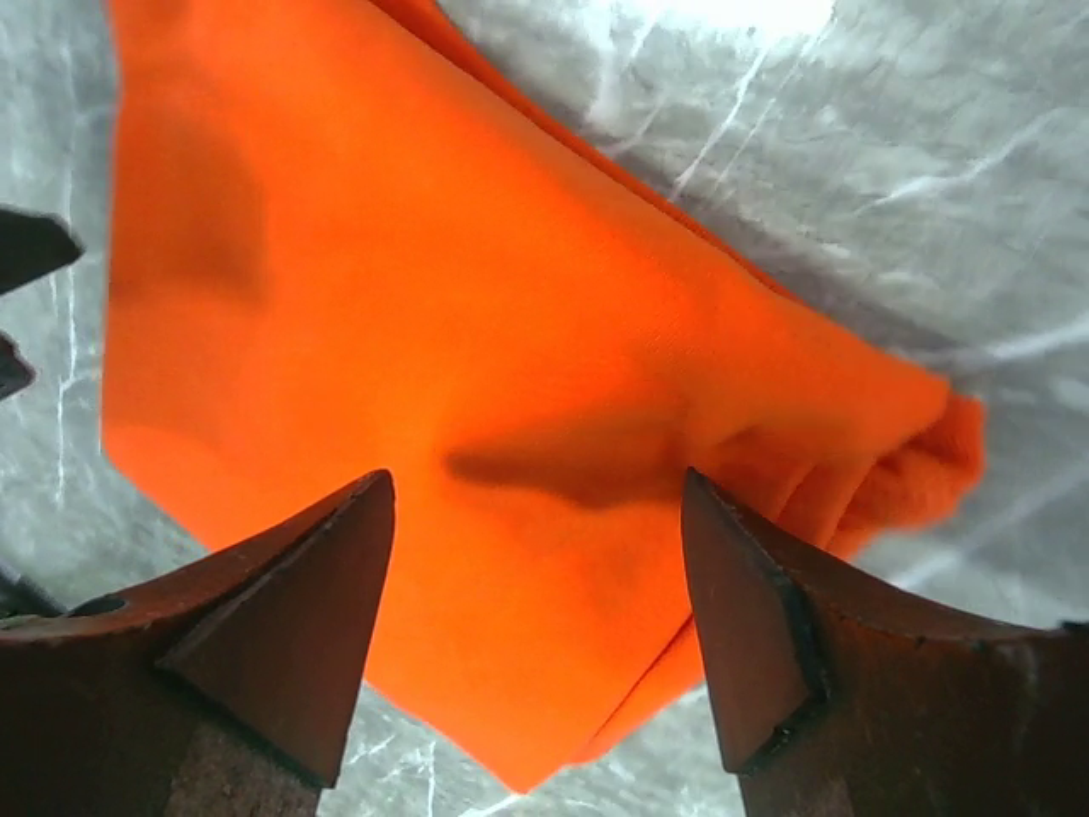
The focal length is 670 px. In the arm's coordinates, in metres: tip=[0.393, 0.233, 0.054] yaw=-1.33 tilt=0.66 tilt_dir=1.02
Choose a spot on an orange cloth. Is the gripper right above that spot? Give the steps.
Orange cloth: at (380, 268)
Where the gripper would land: (553, 470)
Offset right in the picture ≈ -0.044 m
Offset up in the picture ≈ 0.044 m
Picture right, in the arm's axes = (cos(yaw), sin(yaw)) = (cos(-1.33), sin(-1.33)) = (0.238, -0.971)
Picture up, in the arm's axes = (-sin(yaw), cos(yaw)) = (0.971, 0.238)
Move = offset right * picture right + offset up * picture up = -0.044 * (0.238, -0.971) + 0.044 * (0.971, 0.238) = (0.032, 0.053) m
Goal = tip + move = (0.393, 0.233) + (0.032, 0.053) = (0.425, 0.286) m
Distance to move = sqrt(0.032^2 + 0.053^2) = 0.062 m
Lined up (within 0.02 m)? 0.062 >= 0.02, so no
